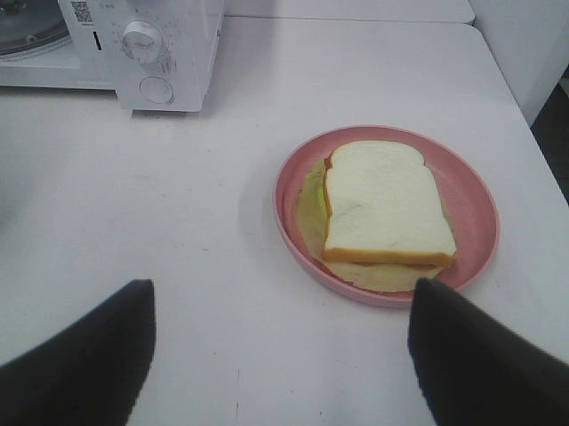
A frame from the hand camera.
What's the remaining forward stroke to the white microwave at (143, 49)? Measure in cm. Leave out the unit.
36.0
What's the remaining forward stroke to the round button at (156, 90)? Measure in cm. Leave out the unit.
40.6
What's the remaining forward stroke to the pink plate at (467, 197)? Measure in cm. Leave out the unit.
31.6
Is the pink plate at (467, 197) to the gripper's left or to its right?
right
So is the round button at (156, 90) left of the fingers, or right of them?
left
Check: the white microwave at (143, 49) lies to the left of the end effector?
yes
